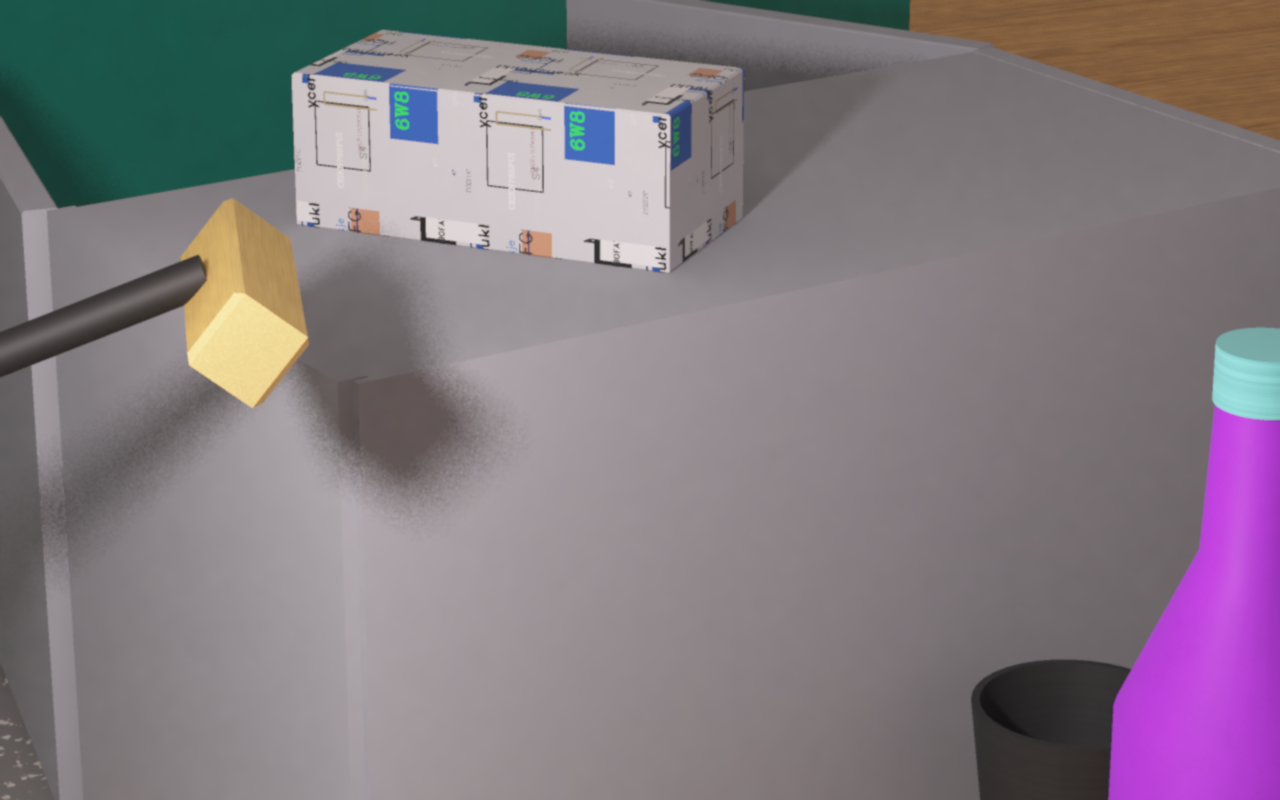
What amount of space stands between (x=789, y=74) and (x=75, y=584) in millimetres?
428

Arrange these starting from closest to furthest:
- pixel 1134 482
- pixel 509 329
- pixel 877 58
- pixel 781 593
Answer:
pixel 509 329 → pixel 781 593 → pixel 1134 482 → pixel 877 58

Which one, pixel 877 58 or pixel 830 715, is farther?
pixel 877 58

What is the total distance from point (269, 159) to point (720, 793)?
2.507 feet

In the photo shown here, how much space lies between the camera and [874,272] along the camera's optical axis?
46.01 inches

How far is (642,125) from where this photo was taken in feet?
3.779

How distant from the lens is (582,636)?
1.142 m

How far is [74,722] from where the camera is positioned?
4.295 ft

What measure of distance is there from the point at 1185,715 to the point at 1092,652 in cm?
32.3

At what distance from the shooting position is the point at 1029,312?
47.77 inches

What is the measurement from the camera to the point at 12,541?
4.489ft

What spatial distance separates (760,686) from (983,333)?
0.489ft

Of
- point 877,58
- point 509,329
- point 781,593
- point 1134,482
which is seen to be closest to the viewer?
point 509,329

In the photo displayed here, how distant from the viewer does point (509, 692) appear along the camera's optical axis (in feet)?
3.712

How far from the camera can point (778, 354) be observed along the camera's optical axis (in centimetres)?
115.4

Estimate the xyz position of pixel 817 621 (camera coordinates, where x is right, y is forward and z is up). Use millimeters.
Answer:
(63, 1200, -79)

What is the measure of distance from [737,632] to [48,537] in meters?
0.279

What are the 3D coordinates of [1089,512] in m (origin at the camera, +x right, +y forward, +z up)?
(0.168, 1.260, -0.042)

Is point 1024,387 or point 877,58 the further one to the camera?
point 877,58

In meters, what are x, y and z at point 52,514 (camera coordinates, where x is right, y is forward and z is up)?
(-0.223, 1.278, -0.043)

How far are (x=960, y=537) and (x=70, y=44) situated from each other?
752 millimetres

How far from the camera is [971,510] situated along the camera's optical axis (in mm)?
1226
